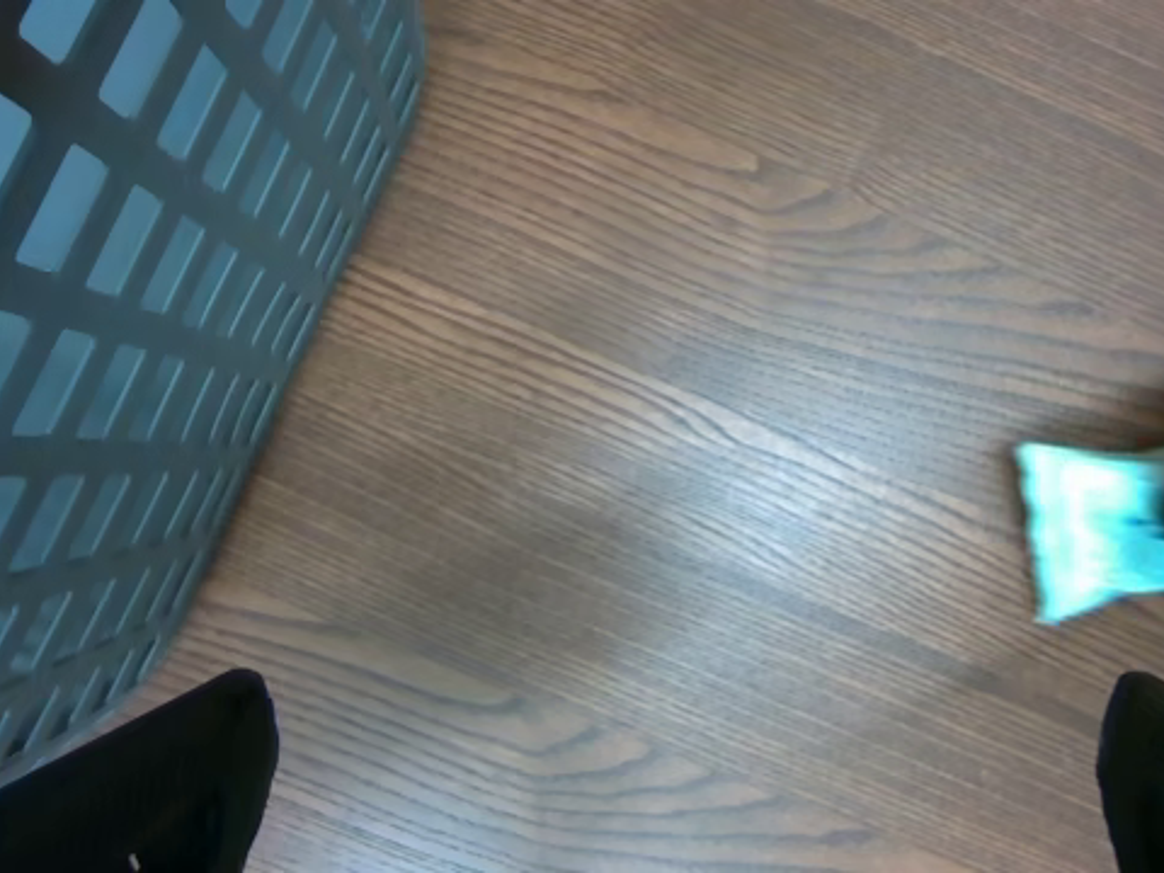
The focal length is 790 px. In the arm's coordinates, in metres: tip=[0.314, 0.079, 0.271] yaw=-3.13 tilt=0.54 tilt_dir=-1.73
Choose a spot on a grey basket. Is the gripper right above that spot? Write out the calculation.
Grey basket: at (151, 141)
Going straight down, the gripper lands at: (611, 555)
Offset right in the image ≈ -0.113 m
Offset up in the image ≈ 0.107 m
Image right, in the arm's axes = (cos(yaw), sin(yaw)) = (cos(-3.13), sin(-3.13)) = (-1.000, -0.012)
Image up, in the arm's axes = (-sin(yaw), cos(yaw)) = (0.012, -1.000)
Move = offset right · image right + offset up · image up = -0.113 · (-1.000, -0.012) + 0.107 · (0.012, -1.000) = (0.114, -0.106) m
Goal = tip + move = (0.314, 0.079) + (0.114, -0.106) = (0.428, -0.027) m
Distance to move = √(0.114² + (-0.106)²) = 0.156 m
Lined up (within 0.02 m)? 0.156 ≥ 0.02, so no
